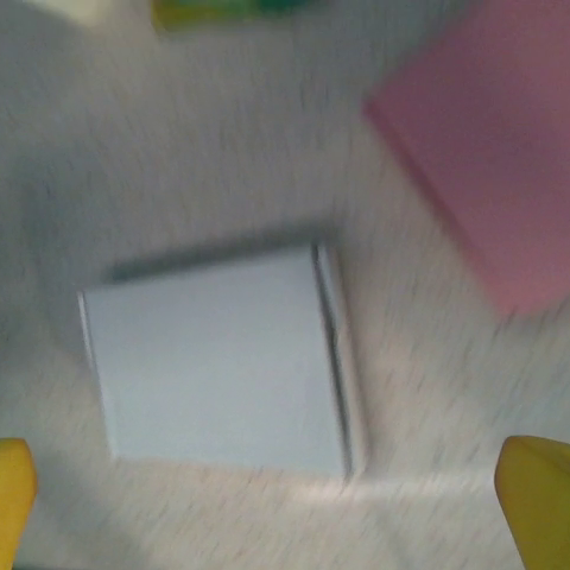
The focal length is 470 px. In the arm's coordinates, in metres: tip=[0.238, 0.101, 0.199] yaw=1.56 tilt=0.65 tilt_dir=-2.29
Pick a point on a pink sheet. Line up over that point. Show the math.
Pink sheet: pixel (510, 119)
Going straight down, the gripper lands at: (435, 334)
Offset right in the picture ≈ 0.037 m
Offset up in the picture ≈ 0.102 m
Picture right, in the arm's axes = (cos(yaw), sin(yaw)) = (cos(1.56), sin(1.56)) = (0.011, 1.000)
Picture up, in the arm's axes = (-sin(yaw), cos(yaw)) = (-1.000, 0.011)
Move = offset right × picture right + offset up × picture up = 0.037 × (0.011, 1.000) + 0.102 × (-1.000, 0.011) = (-0.102, 0.038) m
Target = tip + move = (0.238, 0.101) + (-0.102, 0.038) = (0.136, 0.139) m
Distance to move = √((-0.102)² + 0.038²) = 0.109 m
Already lined up (within 0.02 m)? 0.109 ≥ 0.02, so no
